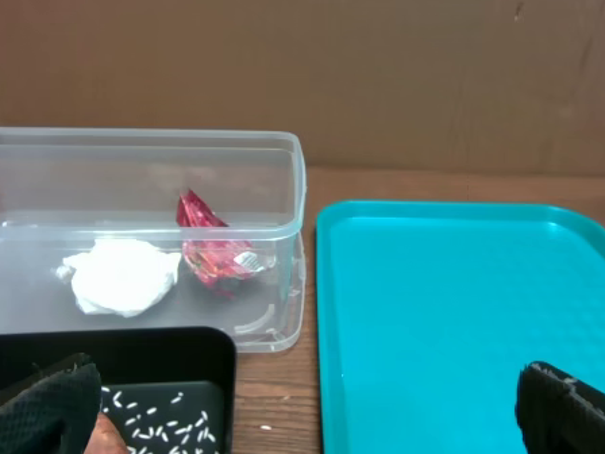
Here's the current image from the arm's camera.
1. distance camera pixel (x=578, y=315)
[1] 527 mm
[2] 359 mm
[2]
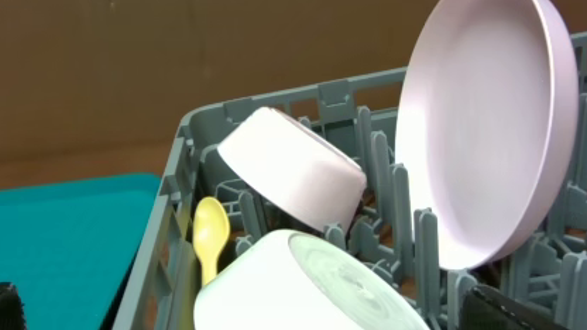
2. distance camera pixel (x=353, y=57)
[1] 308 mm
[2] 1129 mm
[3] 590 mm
[3]
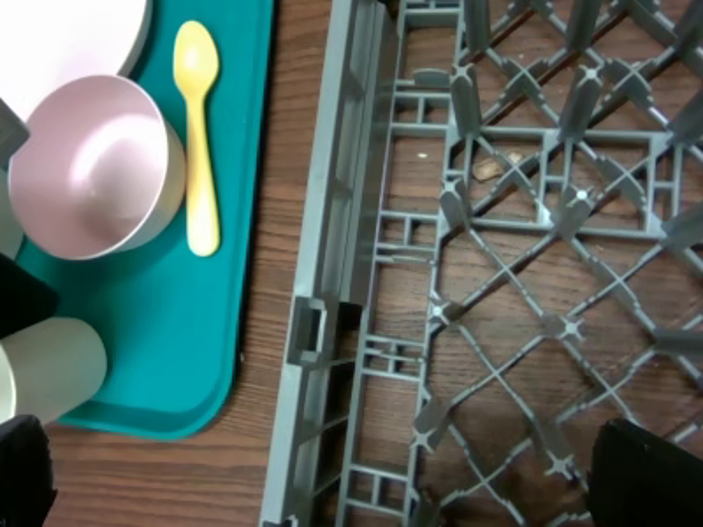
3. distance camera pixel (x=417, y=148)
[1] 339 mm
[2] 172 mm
[1]
